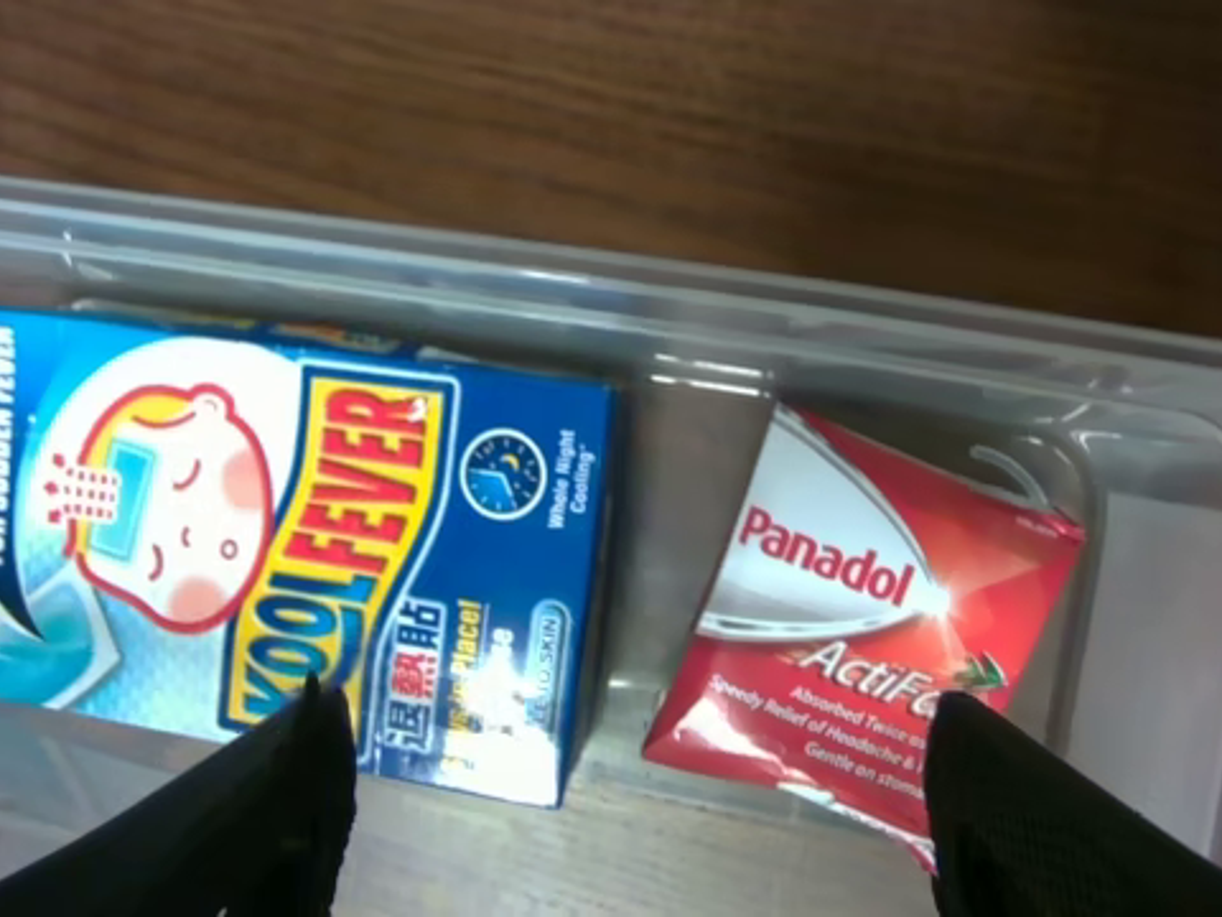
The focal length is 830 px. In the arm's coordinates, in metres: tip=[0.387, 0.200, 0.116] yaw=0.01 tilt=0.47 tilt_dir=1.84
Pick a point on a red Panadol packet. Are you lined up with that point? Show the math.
Red Panadol packet: pixel (892, 574)
Where the gripper would land: (696, 615)
Offset right in the image ≈ 0.044 m
Offset up in the image ≈ 0.011 m
Image right, in the arm's axes = (cos(yaw), sin(yaw)) = (cos(0.01), sin(0.01)) = (1.000, 0.010)
Image up, in the arm's axes = (-sin(yaw), cos(yaw)) = (-0.010, 1.000)
Move = offset right * image right + offset up * image up = 0.044 * (1.000, 0.010) + 0.011 * (-0.010, 1.000) = (0.044, 0.011) m
Target = tip + move = (0.387, 0.200) + (0.044, 0.011) = (0.431, 0.211) m
Length of the move = sqrt(0.044^2 + 0.011^2) = 0.045 m
Lined up (within 0.02 m)? 0.045 >= 0.02, so no
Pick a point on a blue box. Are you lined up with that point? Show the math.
Blue box: pixel (253, 510)
Where the gripper would land: (696, 615)
Offset right in the image ≈ -0.108 m
Offset up in the image ≈ 0.024 m
Image right, in the arm's axes = (cos(yaw), sin(yaw)) = (cos(0.01), sin(0.01)) = (1.000, 0.010)
Image up, in the arm's axes = (-sin(yaw), cos(yaw)) = (-0.010, 1.000)
Move = offset right * image right + offset up * image up = -0.108 * (1.000, 0.010) + 0.024 * (-0.010, 1.000) = (-0.108, 0.023) m
Target = tip + move = (0.387, 0.200) + (-0.108, 0.023) = (0.279, 0.223) m
Length of the move = sqrt((-0.108)^2 + 0.023^2) = 0.110 m
Lined up (within 0.02 m)? 0.110 >= 0.02, so no
